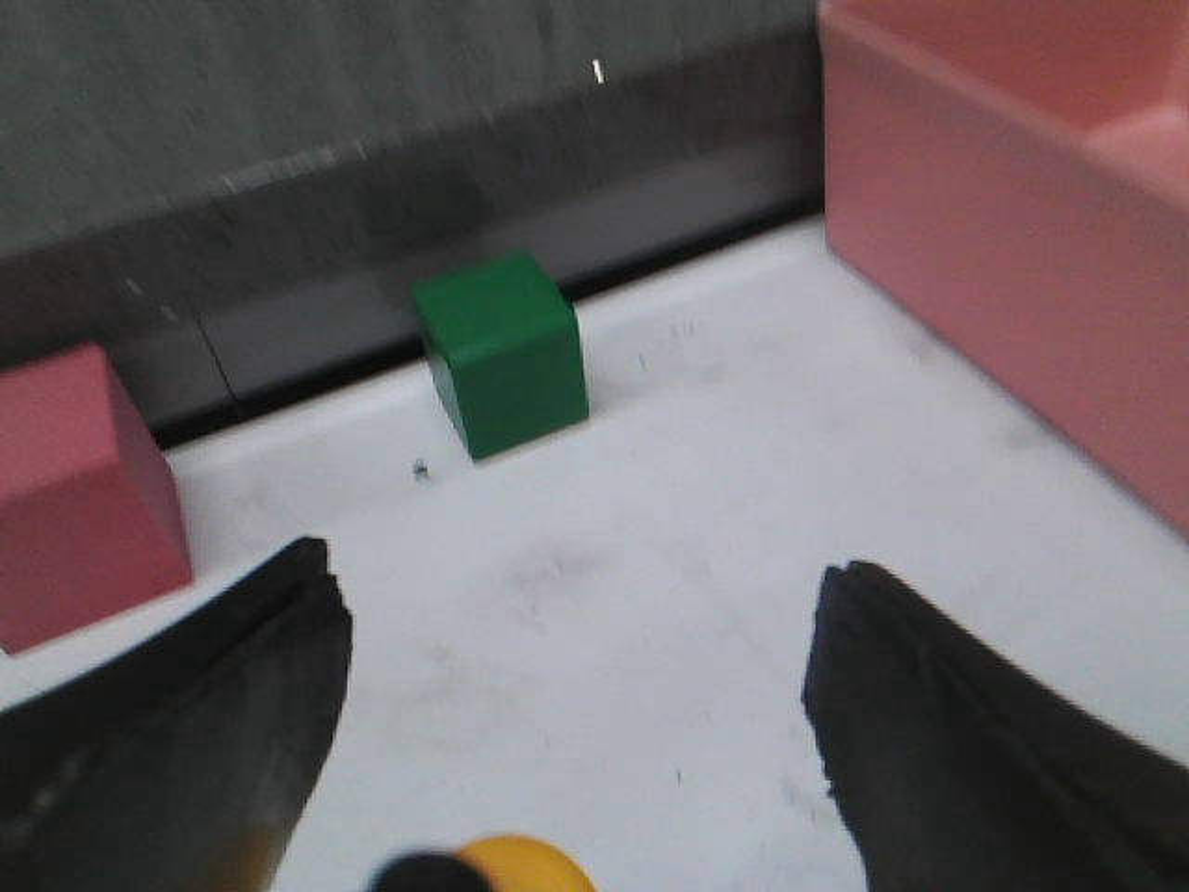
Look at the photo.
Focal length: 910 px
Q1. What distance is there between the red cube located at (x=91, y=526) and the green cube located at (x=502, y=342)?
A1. 13.9 cm

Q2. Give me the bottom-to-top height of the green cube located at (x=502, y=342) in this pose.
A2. 5.1 cm

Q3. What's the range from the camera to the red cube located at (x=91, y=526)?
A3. 28.1 cm

